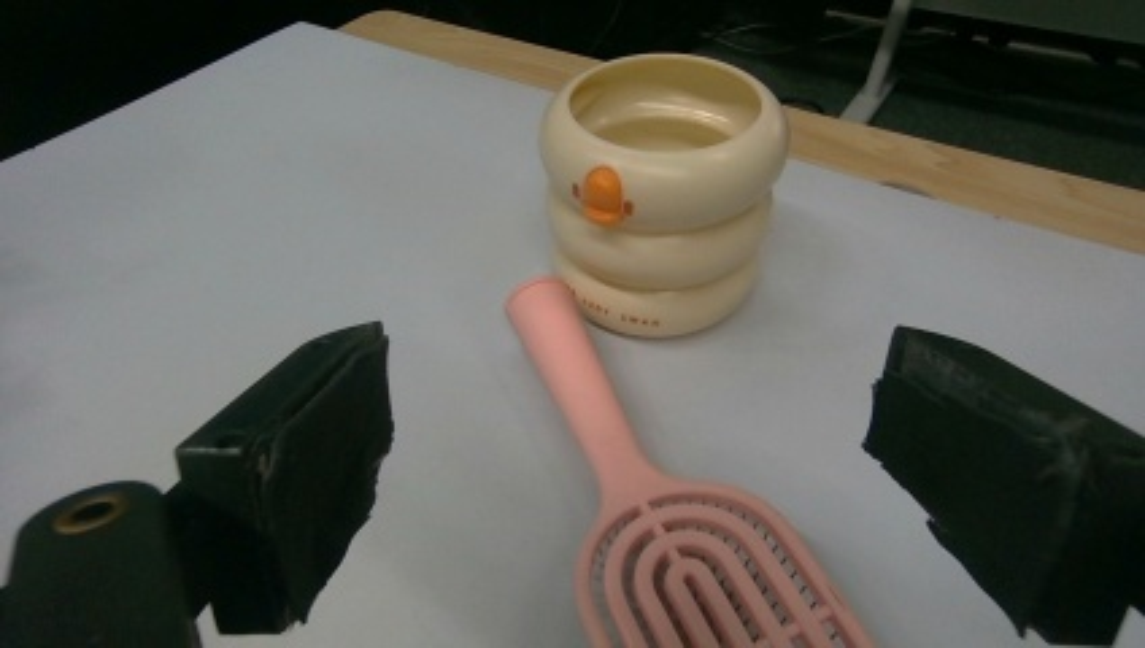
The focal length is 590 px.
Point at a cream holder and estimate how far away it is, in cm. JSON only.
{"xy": [665, 190], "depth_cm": 22.0}
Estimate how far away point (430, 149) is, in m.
0.40
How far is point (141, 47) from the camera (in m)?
0.65
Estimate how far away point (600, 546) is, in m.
0.19
